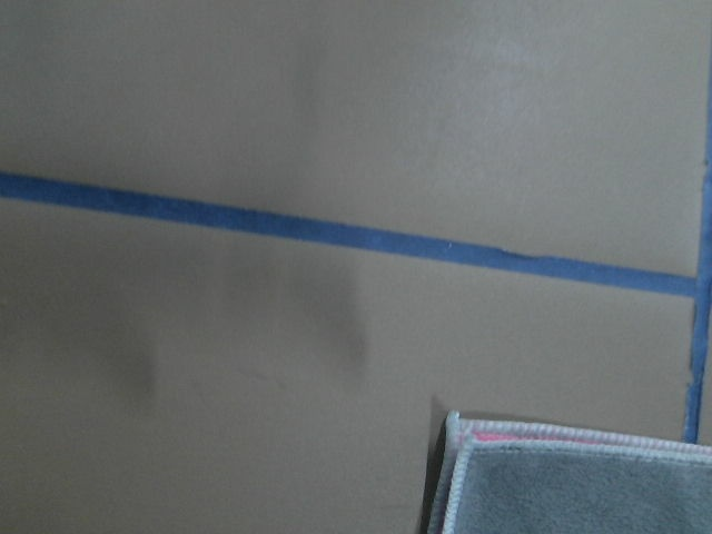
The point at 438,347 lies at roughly 23.2 cm from the camera.
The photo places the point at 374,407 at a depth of 22.6 cm.
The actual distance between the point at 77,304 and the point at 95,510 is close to 8.2 cm.
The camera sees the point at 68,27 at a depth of 20.9 cm.
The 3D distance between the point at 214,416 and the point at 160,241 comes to 7.5 cm.
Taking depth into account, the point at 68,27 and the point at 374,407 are 20.2 cm apart.
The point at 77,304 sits 20.6 cm from the camera.
